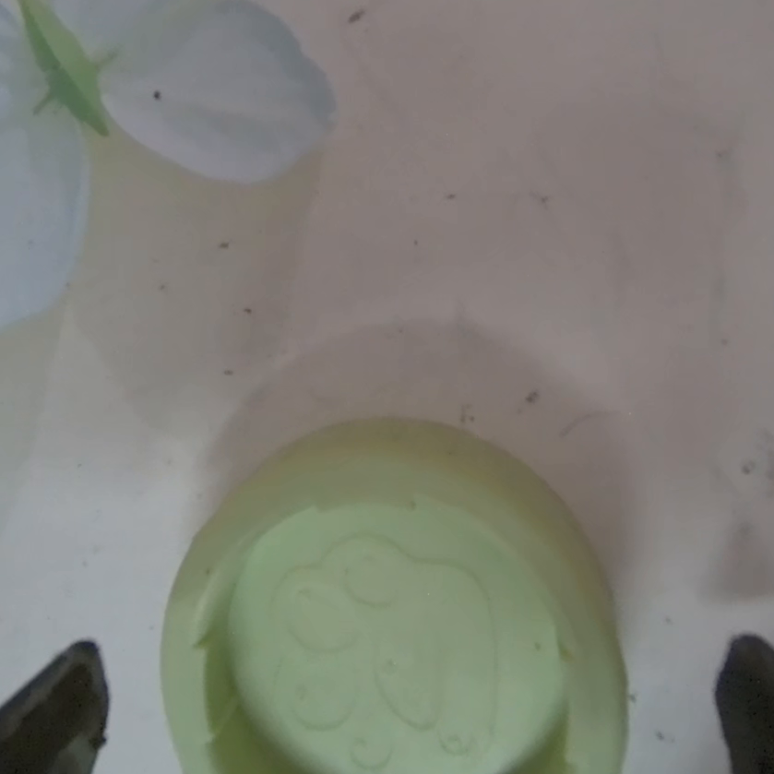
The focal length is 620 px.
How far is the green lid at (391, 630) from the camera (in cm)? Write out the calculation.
Physical span ~ 8.1 cm
Edges: (164, 630), (614, 630)
Apparent span = 614 - 164 = 450 px
Distance from the camera = focal length * physical span / apparent span = 620 * 8.1 / 450 = 11.2 cm
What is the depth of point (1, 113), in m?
0.124
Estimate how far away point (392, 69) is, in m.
0.109
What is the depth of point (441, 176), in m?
0.109
